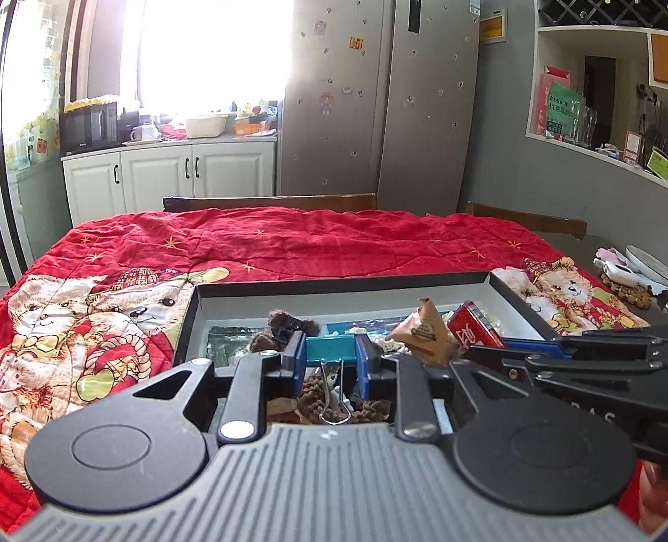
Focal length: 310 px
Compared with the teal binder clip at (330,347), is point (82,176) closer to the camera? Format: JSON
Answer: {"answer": false}
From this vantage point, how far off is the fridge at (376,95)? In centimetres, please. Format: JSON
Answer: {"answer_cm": 118.5}
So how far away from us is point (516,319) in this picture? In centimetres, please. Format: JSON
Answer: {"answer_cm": 28.6}
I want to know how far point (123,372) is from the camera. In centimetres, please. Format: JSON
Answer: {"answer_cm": 20.2}
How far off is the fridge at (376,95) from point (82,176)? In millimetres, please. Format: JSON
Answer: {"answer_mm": 1680}
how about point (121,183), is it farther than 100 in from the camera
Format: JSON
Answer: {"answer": false}
